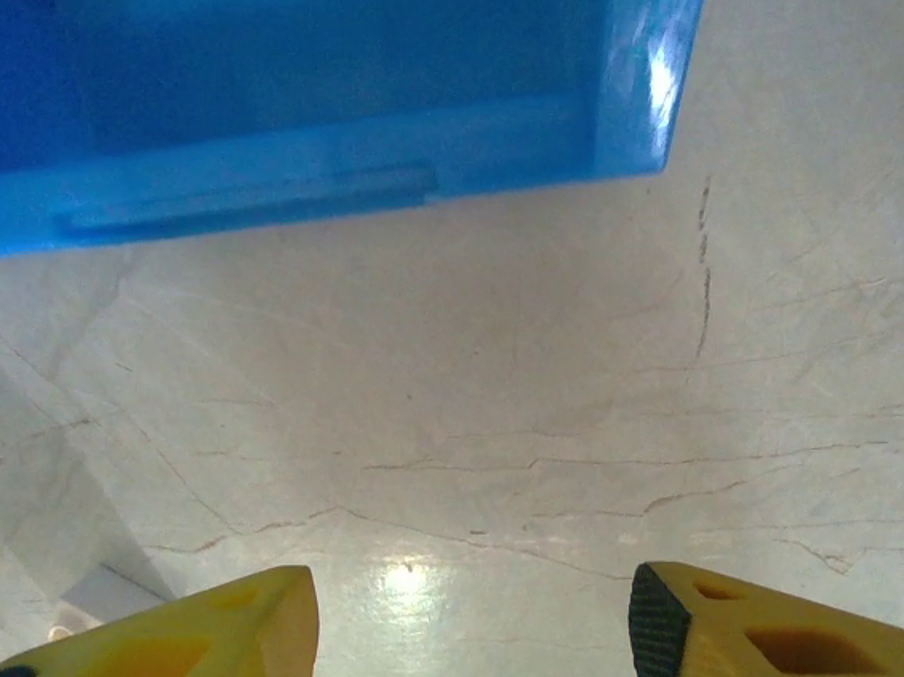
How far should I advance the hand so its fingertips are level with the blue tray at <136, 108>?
about 109 mm
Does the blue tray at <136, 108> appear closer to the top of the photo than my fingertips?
yes
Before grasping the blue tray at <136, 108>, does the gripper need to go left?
yes
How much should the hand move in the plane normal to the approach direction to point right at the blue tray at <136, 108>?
89 mm to the left / 60 mm up
